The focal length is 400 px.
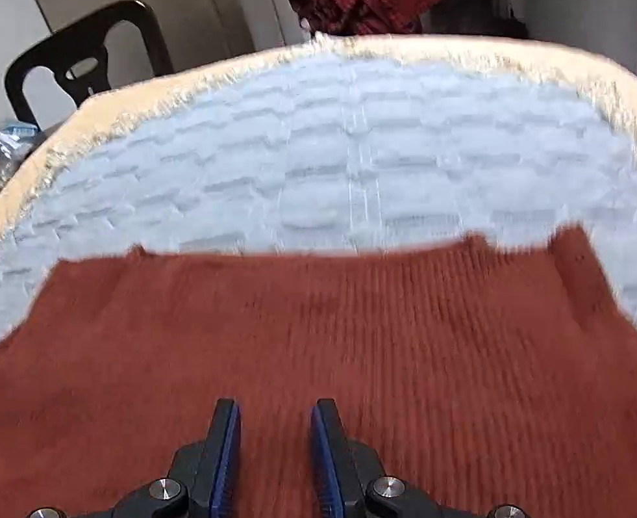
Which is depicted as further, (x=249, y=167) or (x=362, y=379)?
(x=249, y=167)

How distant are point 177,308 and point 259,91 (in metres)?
0.306

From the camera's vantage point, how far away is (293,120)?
13.22 inches

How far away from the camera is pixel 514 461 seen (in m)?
0.106

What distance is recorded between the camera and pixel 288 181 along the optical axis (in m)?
0.267

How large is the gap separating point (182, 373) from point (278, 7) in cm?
146.6

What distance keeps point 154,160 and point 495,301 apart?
30.8 cm

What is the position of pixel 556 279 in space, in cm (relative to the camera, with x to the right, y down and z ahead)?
(10.7, 0.6, 15.7)

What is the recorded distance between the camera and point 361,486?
76 mm

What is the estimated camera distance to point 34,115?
2.366 ft

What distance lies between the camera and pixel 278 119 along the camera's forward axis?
0.342 meters

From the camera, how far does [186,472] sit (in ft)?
0.257

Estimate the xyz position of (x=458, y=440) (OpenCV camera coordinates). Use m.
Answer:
(0.048, 0.058, 0.117)

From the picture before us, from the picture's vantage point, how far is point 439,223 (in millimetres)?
215

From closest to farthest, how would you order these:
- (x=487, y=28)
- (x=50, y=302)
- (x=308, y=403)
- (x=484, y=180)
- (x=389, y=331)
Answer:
(x=308, y=403) < (x=389, y=331) < (x=50, y=302) < (x=484, y=180) < (x=487, y=28)

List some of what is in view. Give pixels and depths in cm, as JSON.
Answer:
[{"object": "rust-red knitted sweater", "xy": [340, 344], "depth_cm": 15.6}]

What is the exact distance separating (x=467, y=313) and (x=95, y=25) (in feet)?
2.949

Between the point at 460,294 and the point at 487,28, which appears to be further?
the point at 487,28
